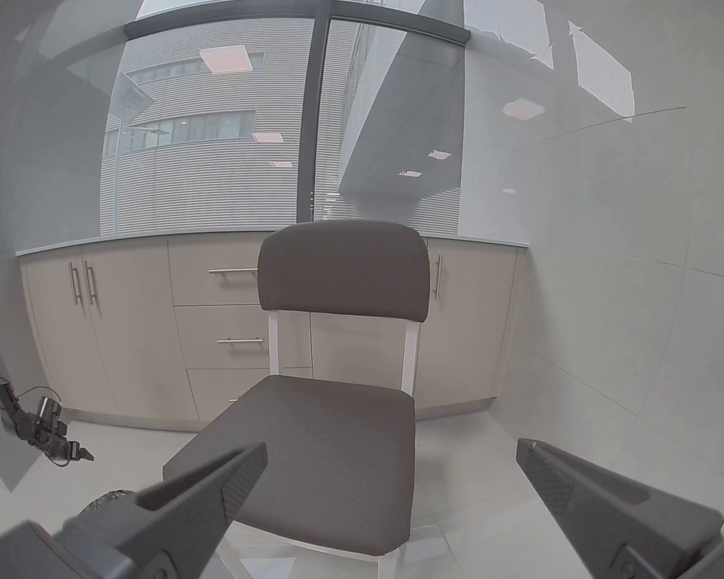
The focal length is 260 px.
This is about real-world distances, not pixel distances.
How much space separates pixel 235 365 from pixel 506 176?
129.0cm

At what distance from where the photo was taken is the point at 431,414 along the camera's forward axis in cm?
105.6

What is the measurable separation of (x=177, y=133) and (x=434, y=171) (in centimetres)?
132.0

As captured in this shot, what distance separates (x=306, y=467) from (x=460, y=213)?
1411mm

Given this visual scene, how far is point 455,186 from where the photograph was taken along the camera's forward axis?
1382 mm

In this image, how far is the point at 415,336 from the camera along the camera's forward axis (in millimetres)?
568

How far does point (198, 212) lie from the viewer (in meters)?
1.16

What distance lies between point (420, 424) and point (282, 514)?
937 mm

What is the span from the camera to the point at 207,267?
75.5 centimetres

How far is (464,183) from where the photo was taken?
4.393ft

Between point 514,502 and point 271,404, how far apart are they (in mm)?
809

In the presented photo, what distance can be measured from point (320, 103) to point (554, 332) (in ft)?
4.56

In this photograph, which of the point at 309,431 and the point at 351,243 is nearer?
the point at 309,431

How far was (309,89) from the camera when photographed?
1077 mm

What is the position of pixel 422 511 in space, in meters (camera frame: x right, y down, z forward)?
(0.170, 0.665, 0.620)

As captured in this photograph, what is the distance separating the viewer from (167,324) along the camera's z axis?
766 millimetres

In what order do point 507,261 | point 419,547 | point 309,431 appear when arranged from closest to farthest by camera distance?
1. point 309,431
2. point 419,547
3. point 507,261

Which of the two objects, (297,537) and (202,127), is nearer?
(297,537)

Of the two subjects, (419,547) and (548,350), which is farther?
(548,350)

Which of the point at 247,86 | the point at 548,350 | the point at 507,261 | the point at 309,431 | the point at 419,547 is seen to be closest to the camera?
the point at 309,431

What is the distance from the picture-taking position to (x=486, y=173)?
1.13 metres

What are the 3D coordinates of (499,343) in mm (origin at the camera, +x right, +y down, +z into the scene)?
(553, 211, 962)

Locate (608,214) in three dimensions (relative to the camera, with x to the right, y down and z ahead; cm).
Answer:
(67.7, -22.7, 54.4)
